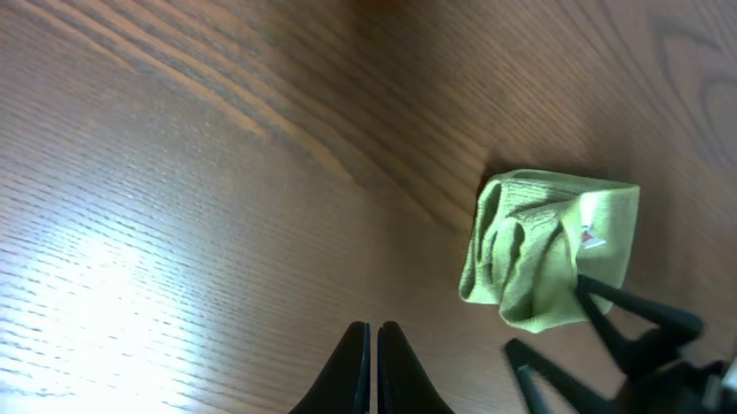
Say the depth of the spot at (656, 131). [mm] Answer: 359
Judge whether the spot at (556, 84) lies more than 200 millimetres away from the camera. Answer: Yes.
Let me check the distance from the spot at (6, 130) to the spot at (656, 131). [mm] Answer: 491
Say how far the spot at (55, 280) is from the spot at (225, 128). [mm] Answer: 123
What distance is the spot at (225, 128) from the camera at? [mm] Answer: 220
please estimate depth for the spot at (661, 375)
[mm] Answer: 247
